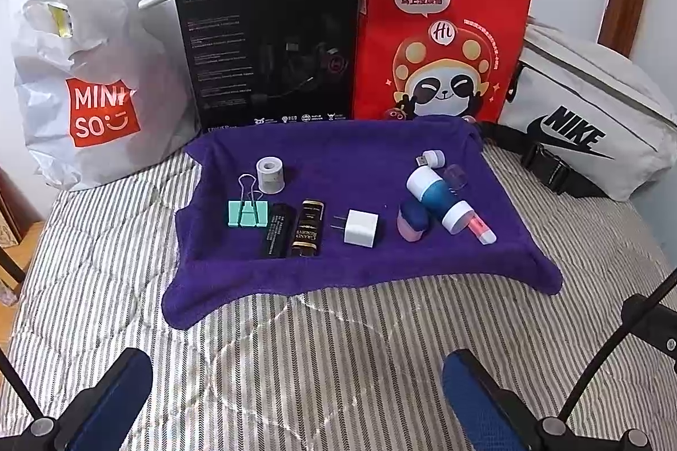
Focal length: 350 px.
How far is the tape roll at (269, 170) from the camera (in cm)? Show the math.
Real span ≈ 4.2 cm
Edges: (268, 156), (271, 194)
Span in pixels = √((271 − 268)² + (194 − 156)²) = 38 px
Depth = focal length × real span / span in pixels = 350 × 4.2 / 38 = 38.7 cm
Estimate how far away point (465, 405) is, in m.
0.09
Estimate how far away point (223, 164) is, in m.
0.40
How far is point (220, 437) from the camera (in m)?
0.24
